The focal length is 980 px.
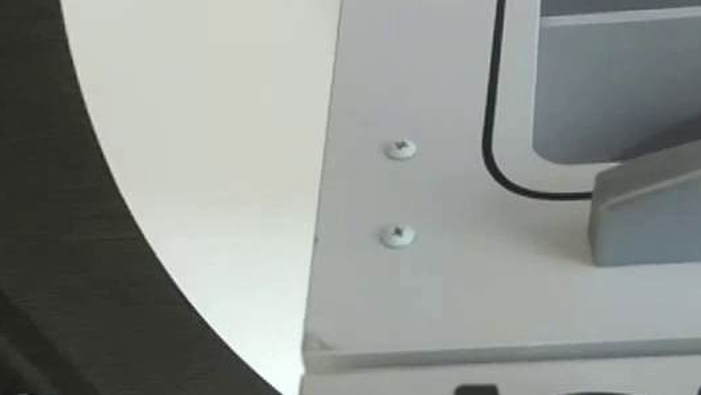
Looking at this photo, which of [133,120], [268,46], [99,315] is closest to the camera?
[268,46]

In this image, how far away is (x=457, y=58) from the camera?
27.9 cm

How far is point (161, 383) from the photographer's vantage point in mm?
1989

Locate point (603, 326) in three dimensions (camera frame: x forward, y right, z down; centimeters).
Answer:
(19.7, 5.2, 2.6)

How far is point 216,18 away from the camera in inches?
22.16

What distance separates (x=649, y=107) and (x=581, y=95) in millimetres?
20

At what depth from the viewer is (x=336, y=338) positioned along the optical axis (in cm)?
20.4

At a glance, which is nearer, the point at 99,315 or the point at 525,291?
the point at 525,291

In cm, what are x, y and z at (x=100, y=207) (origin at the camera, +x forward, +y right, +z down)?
(169.2, -41.7, 2.0)

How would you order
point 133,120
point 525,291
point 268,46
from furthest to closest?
point 133,120 → point 268,46 → point 525,291

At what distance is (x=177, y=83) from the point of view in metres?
0.59

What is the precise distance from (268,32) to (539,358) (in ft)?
1.31

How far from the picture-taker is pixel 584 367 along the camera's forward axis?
0.19m

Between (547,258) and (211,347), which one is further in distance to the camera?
(211,347)

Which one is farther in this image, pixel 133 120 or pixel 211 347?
pixel 211 347

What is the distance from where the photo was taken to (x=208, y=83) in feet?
1.94

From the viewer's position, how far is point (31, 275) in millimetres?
1808

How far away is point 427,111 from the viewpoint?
0.26 meters

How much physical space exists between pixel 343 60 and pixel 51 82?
4.365 feet

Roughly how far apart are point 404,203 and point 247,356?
0.54 m

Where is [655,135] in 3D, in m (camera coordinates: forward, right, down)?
(0.277, 0.087, -0.018)

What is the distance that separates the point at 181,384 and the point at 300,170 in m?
1.46

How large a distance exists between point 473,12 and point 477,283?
0.11 meters
